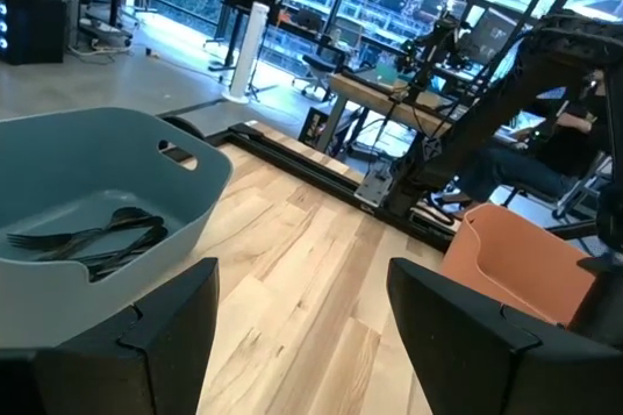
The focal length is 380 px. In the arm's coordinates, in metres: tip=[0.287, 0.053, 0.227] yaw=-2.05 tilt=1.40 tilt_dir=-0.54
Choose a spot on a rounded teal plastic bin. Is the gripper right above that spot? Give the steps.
Rounded teal plastic bin: pixel (37, 174)
Where the gripper would land: below the picture
Offset right in the picture: about -0.210 m
Offset up in the picture: about 0.275 m
Picture right, in the arm's axes = (cos(yaw), sin(yaw)) = (cos(-2.05), sin(-2.05)) = (-0.461, -0.887)
Picture up, in the arm's axes = (-sin(yaw), cos(yaw)) = (0.887, -0.461)
Move = offset right * picture right + offset up * picture up = -0.210 * (-0.461, -0.887) + 0.275 * (0.887, -0.461) = (0.341, 0.059) m
New position = tip + move = (0.287, 0.053) + (0.341, 0.059) = (0.628, 0.112) m
Length of the move = sqrt(0.341^2 + 0.059^2) = 0.346 m
Lined up (within 0.02 m)? 0.346 >= 0.02, so no
